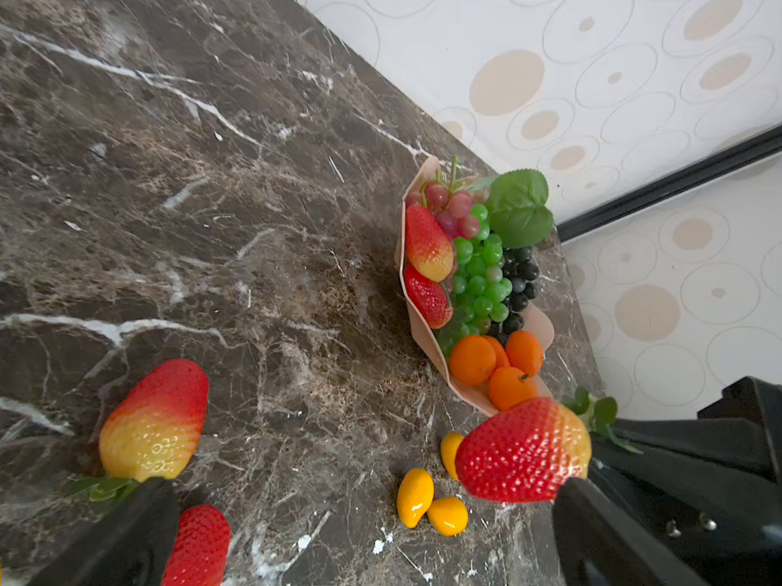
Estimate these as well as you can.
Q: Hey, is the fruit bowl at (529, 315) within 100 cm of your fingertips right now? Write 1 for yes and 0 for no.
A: 1
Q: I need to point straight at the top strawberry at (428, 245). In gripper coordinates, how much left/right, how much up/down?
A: right: 5.3 cm / down: 2.5 cm
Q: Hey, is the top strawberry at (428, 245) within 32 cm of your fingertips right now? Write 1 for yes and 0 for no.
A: 1
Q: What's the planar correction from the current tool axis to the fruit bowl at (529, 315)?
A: right: 19.6 cm / down: 15.1 cm
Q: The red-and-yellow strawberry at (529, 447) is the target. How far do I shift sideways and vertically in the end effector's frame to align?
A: right: 7.1 cm / down: 4.6 cm
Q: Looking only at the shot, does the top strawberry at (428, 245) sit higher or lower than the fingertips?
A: higher
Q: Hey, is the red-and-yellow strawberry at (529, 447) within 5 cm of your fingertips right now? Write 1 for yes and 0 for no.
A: 0
